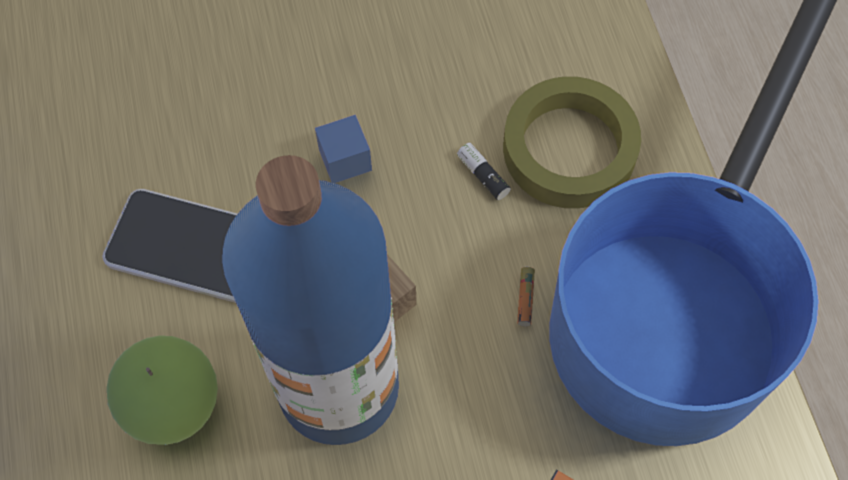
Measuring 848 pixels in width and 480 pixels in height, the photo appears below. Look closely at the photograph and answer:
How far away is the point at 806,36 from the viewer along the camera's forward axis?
2.631ft

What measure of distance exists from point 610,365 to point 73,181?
1.440 feet

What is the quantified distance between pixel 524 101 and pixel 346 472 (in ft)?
1.044

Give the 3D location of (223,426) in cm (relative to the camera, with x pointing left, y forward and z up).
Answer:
(14.3, 80.6, -13.3)

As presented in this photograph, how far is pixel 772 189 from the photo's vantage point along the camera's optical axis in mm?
1682

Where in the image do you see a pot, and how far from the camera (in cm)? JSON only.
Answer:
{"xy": [689, 286], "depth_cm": 84.4}

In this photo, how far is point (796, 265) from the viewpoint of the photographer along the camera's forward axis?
0.767 meters

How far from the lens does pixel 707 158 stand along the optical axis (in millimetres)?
895

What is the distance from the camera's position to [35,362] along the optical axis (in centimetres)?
82.8

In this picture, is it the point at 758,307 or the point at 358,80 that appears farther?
the point at 358,80

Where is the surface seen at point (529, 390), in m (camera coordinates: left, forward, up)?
(-0.076, 0.815, -0.108)

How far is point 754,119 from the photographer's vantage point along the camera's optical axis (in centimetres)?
79.1

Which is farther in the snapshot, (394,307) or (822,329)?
(822,329)

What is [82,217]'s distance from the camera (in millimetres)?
878

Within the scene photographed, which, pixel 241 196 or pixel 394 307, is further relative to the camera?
pixel 241 196

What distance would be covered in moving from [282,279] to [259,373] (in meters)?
0.268

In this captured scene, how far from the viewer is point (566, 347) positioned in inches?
30.00

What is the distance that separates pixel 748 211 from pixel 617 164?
11.7 cm
